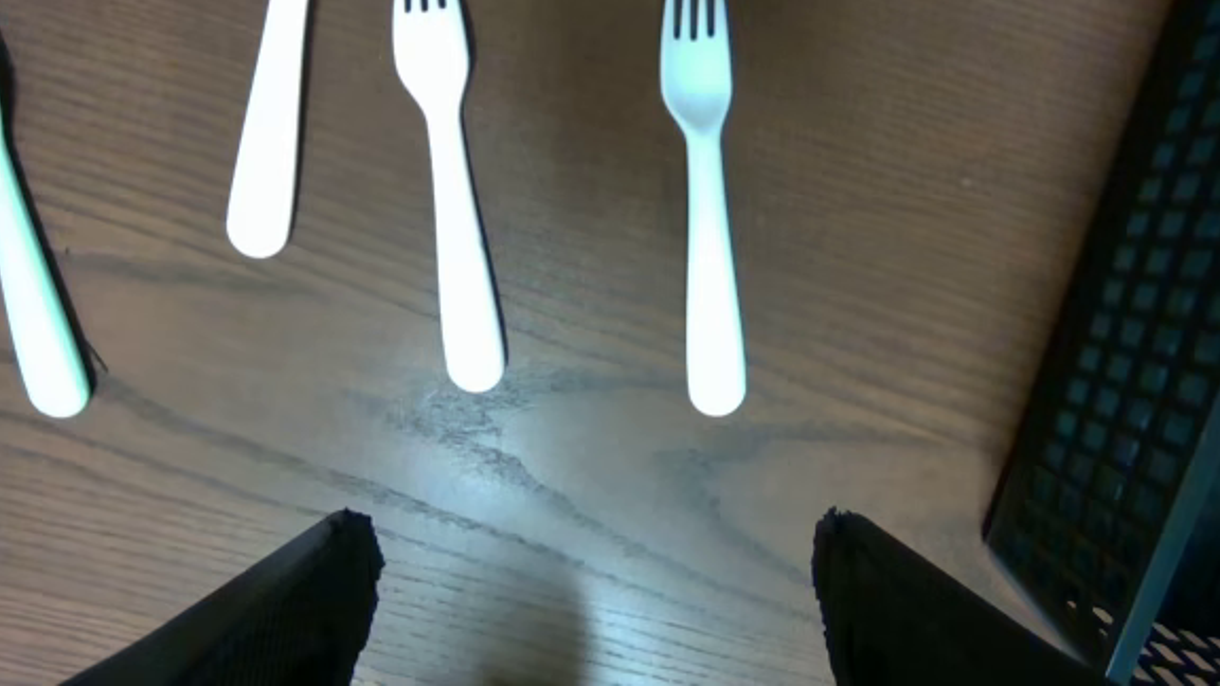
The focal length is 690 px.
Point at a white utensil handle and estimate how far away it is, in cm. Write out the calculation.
Position in the image: (714, 301)
Edges: (715, 140), (715, 416)
Apparent span = 416 - 140 = 276 px
True span ~ 10.4 cm
Distance = focal length * true span / apparent span = 690 * 10.4 / 276 = 26.0 cm
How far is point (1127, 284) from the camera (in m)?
0.229
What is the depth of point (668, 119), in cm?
25.1
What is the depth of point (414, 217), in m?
0.255
